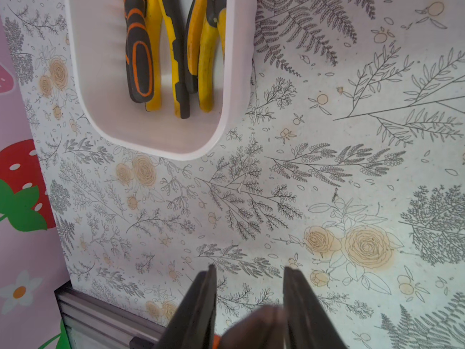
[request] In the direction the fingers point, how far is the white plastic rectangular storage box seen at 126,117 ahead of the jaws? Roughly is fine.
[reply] Around 7 inches to go.
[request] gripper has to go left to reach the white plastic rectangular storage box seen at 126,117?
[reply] Yep
